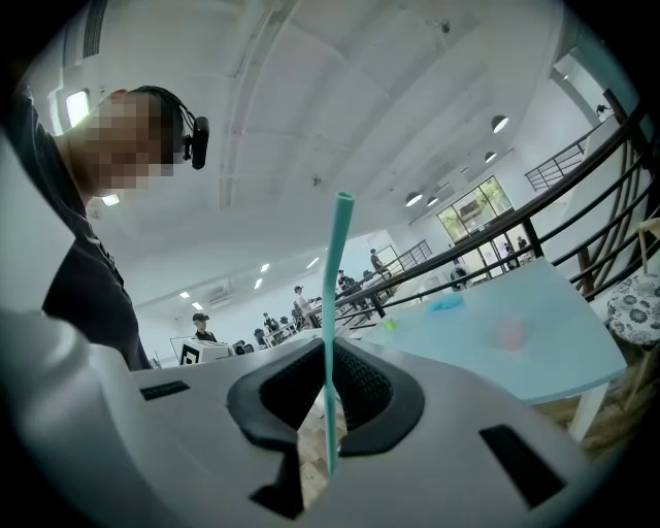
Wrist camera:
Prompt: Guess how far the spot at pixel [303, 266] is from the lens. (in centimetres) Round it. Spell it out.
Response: seven hundred sixty-two centimetres

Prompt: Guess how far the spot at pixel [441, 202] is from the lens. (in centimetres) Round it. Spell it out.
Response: six hundred twenty-two centimetres

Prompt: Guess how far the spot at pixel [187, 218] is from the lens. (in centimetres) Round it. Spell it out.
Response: two hundred twenty-six centimetres

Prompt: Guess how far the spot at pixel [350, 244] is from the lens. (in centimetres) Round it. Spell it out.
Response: six hundred sixty-four centimetres

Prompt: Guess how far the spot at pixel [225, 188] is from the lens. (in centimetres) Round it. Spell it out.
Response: two hundred twenty-nine centimetres

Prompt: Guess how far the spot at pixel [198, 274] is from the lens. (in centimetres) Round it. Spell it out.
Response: two hundred twenty-five centimetres

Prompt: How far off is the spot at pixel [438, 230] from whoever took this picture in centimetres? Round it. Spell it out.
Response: six hundred sixty-eight centimetres

